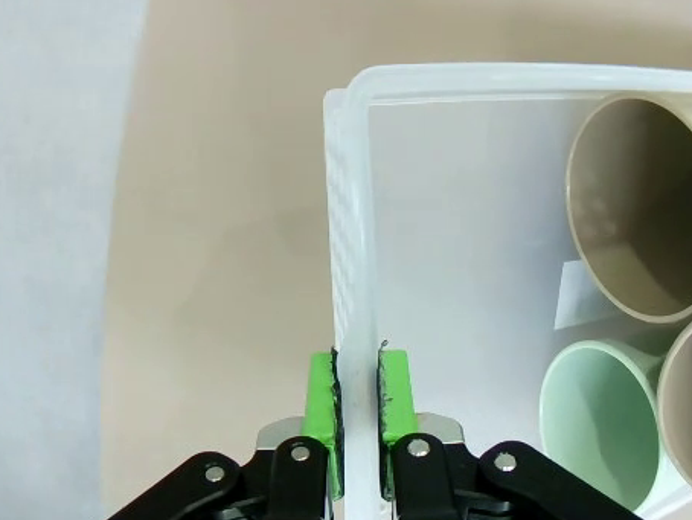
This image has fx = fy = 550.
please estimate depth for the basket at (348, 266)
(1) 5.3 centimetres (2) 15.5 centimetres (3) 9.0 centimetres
2
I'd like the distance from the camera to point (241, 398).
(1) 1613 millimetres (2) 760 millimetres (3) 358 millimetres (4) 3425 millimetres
3
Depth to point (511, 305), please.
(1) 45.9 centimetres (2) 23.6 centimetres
2
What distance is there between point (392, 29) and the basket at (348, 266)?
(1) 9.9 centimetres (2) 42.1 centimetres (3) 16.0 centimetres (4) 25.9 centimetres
3
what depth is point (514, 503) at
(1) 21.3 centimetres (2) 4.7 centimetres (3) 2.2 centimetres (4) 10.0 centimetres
4
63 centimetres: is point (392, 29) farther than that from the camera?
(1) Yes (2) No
2
